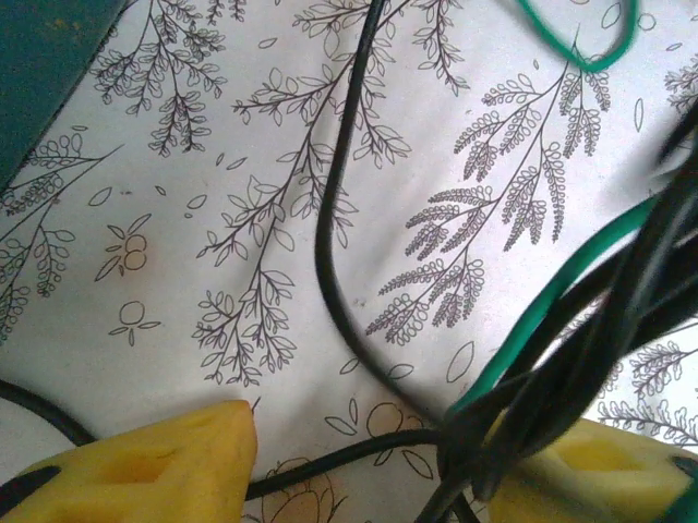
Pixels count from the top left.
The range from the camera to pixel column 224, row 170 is 109 mm.
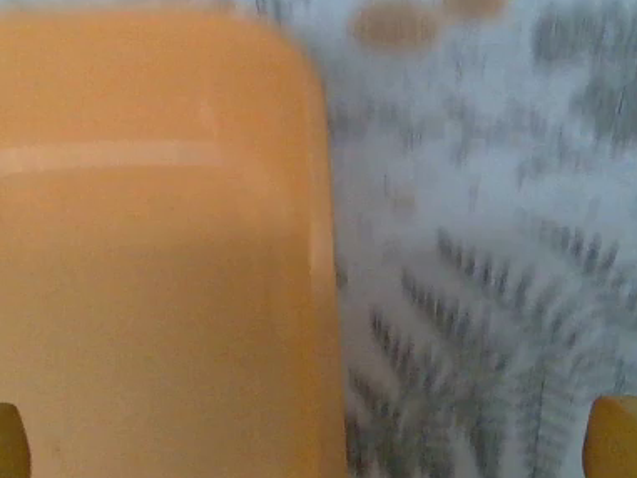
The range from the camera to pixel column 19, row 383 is 200 mm.
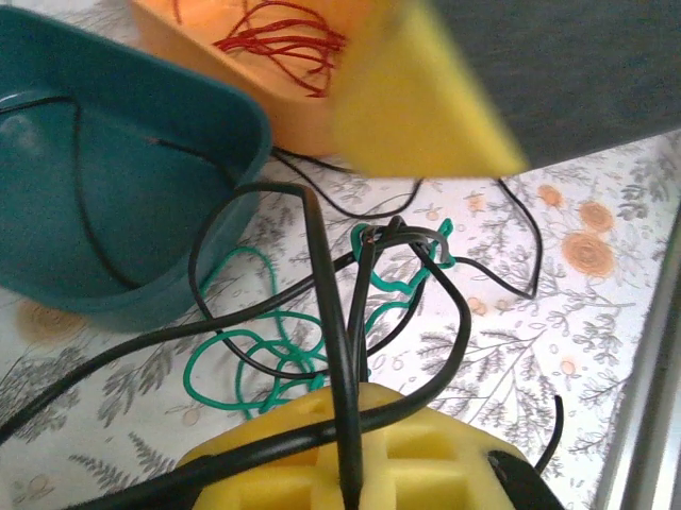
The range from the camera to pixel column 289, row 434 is 64 mm.
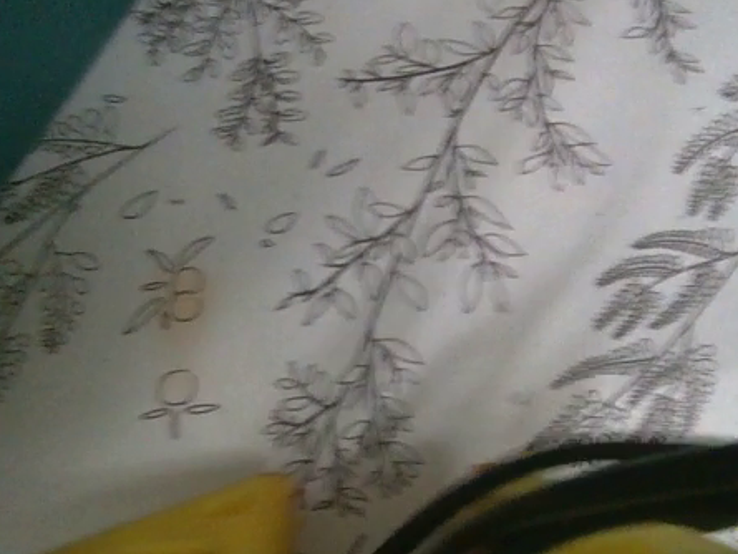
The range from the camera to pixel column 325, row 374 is 101 mm.
